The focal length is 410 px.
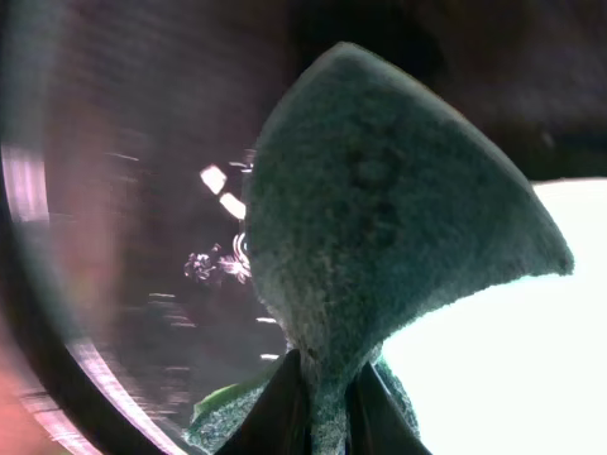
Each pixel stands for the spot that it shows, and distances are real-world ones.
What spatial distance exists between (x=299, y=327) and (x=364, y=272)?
0.061ft

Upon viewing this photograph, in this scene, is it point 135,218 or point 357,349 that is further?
point 135,218

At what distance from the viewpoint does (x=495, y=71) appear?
0.382 ft

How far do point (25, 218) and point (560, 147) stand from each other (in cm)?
18.2

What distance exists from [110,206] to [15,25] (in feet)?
0.191

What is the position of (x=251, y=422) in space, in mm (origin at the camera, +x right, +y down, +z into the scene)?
(-8, 30, 62)

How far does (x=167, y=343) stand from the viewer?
17.0 centimetres

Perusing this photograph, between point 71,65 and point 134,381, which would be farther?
point 134,381

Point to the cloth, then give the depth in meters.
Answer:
(386, 215), 0.091 meters

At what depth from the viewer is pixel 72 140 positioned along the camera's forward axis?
0.136 meters

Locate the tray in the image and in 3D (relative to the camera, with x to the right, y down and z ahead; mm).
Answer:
[109,228], at (-68, 0, 149)

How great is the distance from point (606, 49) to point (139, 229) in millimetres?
157

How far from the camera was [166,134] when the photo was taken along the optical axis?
132mm

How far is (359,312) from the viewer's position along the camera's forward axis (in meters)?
0.087

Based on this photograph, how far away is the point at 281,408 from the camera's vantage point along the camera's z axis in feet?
0.217

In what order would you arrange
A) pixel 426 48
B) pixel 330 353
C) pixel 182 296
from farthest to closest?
pixel 182 296
pixel 426 48
pixel 330 353

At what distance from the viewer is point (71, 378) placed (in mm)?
181

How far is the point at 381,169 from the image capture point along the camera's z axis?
0.092m

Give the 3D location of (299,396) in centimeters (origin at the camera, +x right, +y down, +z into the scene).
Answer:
(-0.1, 3.0, 7.3)
